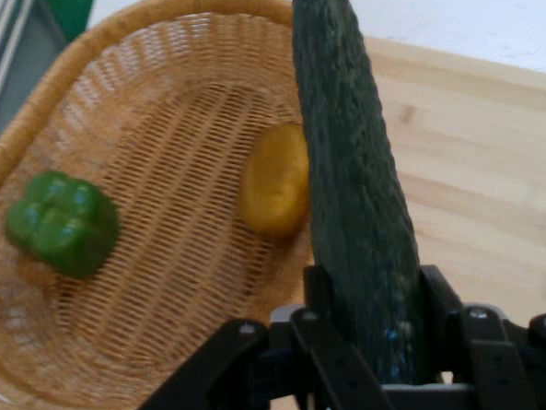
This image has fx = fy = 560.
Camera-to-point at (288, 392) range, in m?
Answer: 0.136 metres
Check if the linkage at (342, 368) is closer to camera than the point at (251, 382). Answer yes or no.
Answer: Yes
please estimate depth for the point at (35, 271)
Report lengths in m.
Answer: 0.435 metres
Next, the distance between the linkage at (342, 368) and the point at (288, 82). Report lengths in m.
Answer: 0.412 metres
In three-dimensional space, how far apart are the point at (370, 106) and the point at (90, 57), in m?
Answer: 0.349 metres
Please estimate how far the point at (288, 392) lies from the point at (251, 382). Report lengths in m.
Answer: 0.012 metres
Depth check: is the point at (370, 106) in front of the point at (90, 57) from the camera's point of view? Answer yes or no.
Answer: Yes
